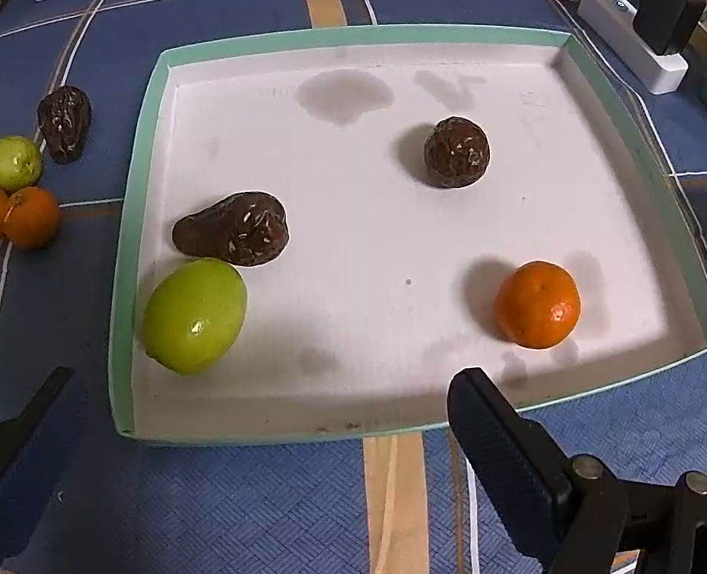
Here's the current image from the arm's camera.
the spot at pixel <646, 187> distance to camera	23.2 centimeters
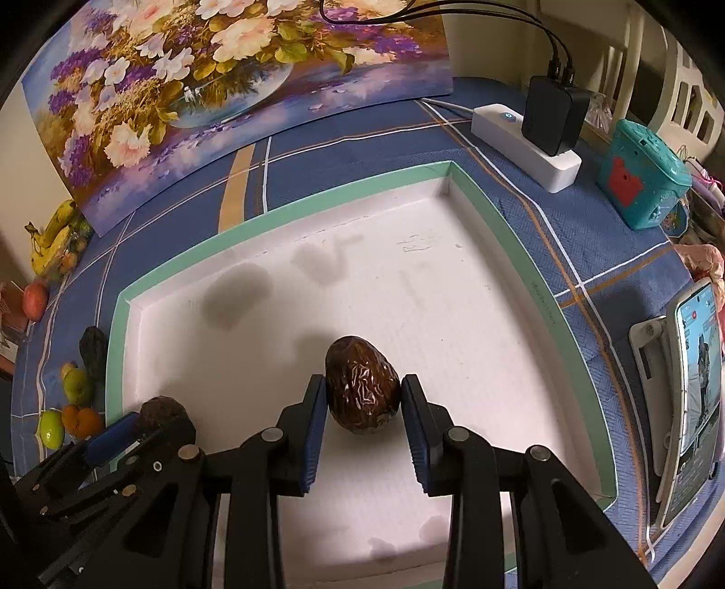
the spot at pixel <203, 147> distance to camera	26.8 centimeters
